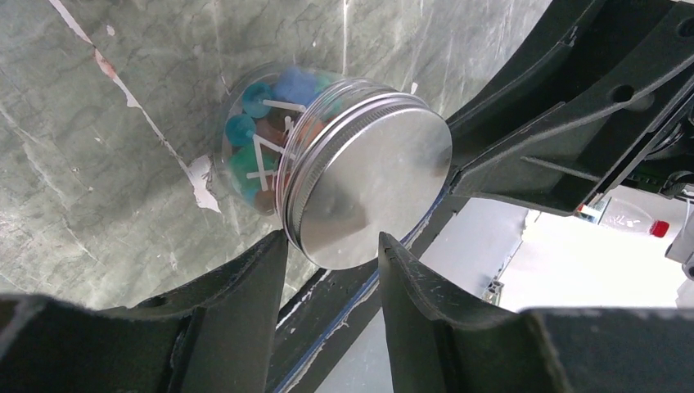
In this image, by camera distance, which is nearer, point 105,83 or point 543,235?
point 105,83

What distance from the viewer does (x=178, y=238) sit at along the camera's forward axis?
0.172 metres

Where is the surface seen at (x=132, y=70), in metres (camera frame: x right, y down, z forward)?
(-0.080, -0.048, 0.131)

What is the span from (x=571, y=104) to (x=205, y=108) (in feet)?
0.531

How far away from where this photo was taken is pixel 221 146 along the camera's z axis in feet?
0.558

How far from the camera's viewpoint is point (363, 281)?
32.7 centimetres

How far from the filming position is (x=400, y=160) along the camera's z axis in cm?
14.7

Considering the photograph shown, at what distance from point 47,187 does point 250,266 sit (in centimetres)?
8.8

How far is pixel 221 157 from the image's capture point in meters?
0.173

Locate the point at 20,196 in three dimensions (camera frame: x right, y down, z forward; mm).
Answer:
(-113, -1, 121)

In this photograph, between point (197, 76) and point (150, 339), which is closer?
point (150, 339)

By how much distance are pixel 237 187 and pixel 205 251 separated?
4.3 cm

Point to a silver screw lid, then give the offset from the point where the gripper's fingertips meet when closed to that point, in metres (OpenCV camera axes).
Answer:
(368, 183), offset (0.015, -0.023, -0.007)

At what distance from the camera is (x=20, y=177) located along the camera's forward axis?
0.119 m

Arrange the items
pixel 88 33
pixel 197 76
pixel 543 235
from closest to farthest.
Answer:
pixel 88 33
pixel 197 76
pixel 543 235

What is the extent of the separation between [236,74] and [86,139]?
0.066 meters

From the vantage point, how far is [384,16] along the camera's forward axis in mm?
219

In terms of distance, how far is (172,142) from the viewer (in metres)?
0.152
